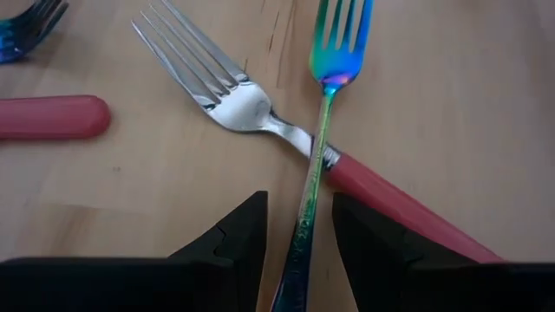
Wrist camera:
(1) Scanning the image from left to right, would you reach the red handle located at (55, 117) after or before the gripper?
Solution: before
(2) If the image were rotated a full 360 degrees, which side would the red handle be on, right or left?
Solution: left
